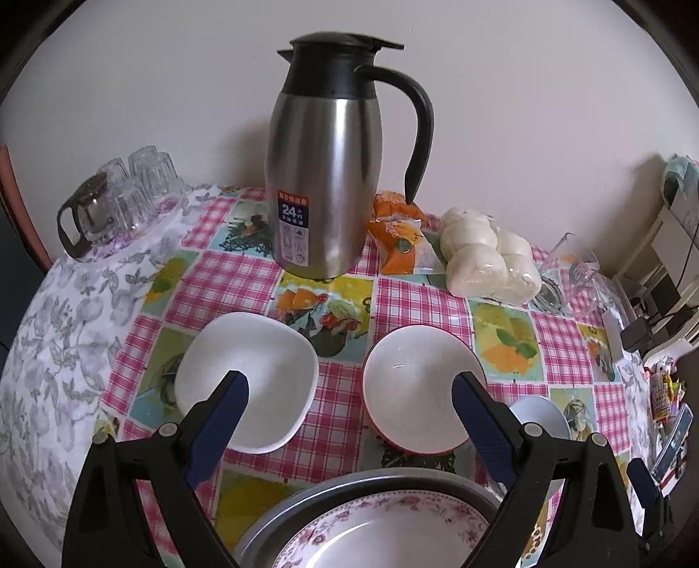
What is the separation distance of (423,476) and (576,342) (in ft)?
1.196

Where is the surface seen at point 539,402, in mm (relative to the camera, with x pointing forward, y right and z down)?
(210, 196, 105)

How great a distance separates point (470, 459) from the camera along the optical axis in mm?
220

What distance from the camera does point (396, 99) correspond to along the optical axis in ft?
1.045

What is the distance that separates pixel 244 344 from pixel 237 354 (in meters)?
0.014

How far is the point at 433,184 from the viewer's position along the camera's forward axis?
0.425 meters

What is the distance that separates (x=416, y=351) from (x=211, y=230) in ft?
1.108

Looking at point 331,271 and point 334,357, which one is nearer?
point 334,357

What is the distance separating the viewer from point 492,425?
72 millimetres

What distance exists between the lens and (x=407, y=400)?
25.4cm

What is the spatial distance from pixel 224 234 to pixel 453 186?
15.41 inches

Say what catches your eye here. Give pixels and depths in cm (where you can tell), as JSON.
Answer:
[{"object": "steel thermos", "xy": [323, 175], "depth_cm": 22.9}, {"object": "red-rimmed bowl", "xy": [420, 389], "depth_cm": 26.2}, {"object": "square white bowl", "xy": [278, 386], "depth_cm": 24.6}, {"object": "small glass pot", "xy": [82, 219]}, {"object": "grey metal tray", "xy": [305, 503], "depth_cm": 14.2}, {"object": "floral plate", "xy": [385, 533]}]

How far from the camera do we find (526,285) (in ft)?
0.989

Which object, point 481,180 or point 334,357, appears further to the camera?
point 481,180

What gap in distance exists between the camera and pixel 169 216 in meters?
0.363

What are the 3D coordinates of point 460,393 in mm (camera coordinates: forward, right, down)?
(99, 46, 38)

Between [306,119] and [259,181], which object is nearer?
[306,119]

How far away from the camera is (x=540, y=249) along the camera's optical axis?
45.8cm
